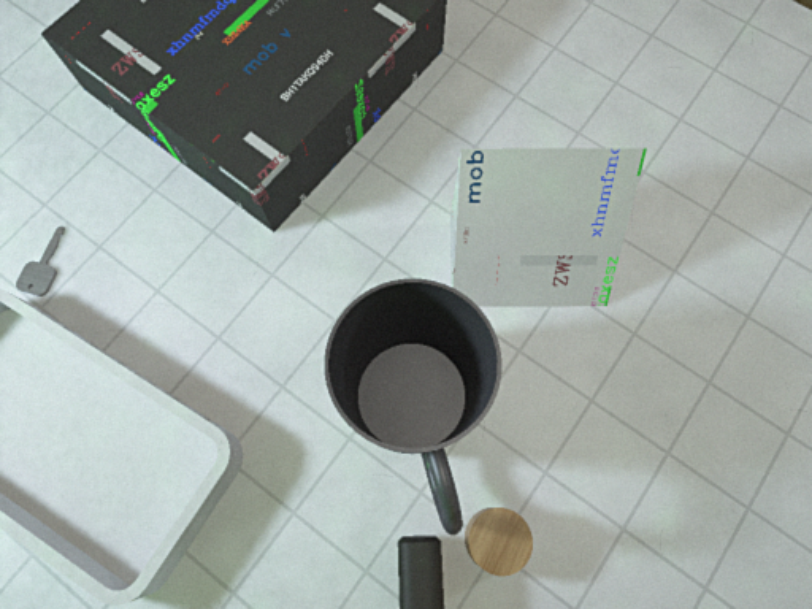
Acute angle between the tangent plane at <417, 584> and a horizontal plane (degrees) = 3
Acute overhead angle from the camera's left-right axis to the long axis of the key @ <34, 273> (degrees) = 74
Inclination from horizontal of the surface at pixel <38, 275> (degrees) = 0
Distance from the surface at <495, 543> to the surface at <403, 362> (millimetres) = 124
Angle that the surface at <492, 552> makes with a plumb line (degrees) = 90
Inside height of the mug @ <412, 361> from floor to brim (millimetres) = 100
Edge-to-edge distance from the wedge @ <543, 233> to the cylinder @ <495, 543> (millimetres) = 132
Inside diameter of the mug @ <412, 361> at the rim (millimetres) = 84
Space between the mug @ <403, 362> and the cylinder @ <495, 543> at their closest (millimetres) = 14
